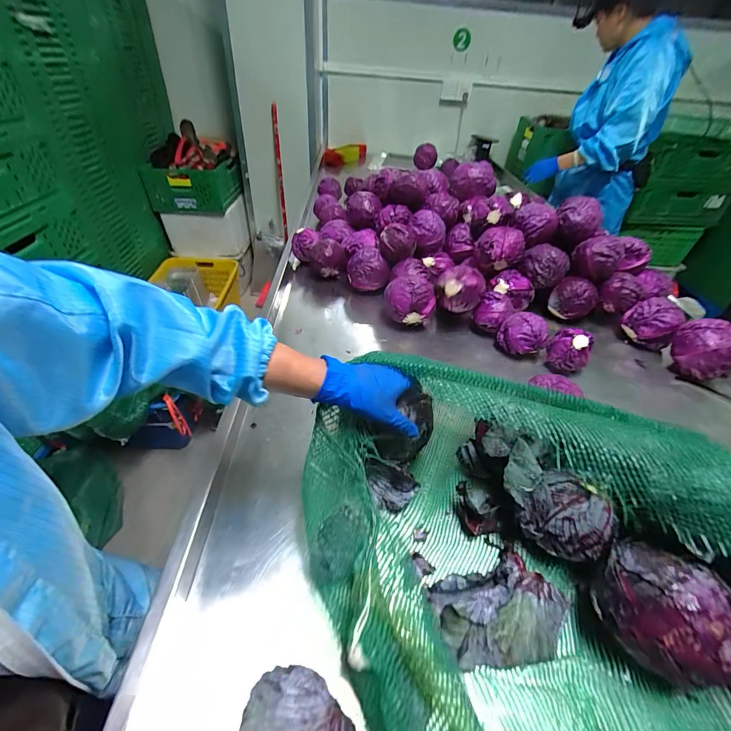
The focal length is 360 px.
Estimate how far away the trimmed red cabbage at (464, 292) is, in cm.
84.4
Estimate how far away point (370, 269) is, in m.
0.928
